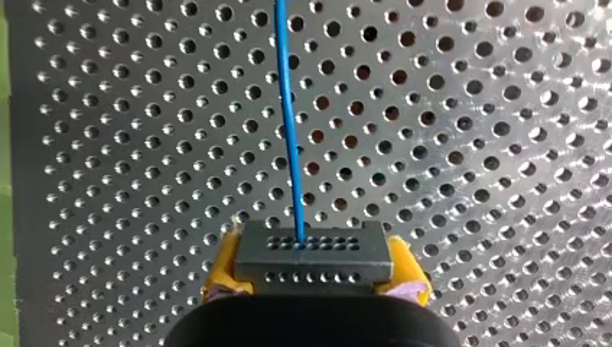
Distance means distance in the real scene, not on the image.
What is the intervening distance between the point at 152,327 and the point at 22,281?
101mm

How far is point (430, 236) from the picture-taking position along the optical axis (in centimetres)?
26.7

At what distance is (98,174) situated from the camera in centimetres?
28.2

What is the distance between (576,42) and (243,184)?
7.83 inches

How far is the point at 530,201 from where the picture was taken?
0.252 m

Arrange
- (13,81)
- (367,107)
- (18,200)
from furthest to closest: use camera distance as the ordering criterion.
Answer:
(18,200) → (13,81) → (367,107)

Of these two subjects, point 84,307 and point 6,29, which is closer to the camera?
point 6,29

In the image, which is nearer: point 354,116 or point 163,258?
point 354,116

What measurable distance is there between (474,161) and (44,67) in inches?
10.28

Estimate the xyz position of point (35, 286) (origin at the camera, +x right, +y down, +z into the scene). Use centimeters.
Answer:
(-20.0, 7.4, 32.0)

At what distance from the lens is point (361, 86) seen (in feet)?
0.797

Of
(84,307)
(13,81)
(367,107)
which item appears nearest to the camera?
(367,107)

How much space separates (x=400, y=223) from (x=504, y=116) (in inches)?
3.31

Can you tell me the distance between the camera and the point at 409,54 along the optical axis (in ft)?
0.769

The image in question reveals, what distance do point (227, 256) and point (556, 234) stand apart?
8.47 inches

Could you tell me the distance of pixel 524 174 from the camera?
9.83 inches

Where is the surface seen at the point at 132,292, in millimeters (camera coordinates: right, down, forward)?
(-125, 76, 310)

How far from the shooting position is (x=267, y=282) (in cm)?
11.7

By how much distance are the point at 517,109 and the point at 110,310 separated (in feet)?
0.990

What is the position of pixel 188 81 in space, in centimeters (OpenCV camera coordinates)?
(-7.1, -6.2, 26.0)

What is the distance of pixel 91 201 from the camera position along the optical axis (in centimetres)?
29.0

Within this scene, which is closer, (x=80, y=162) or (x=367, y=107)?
(x=367, y=107)

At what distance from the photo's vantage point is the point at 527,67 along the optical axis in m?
0.229
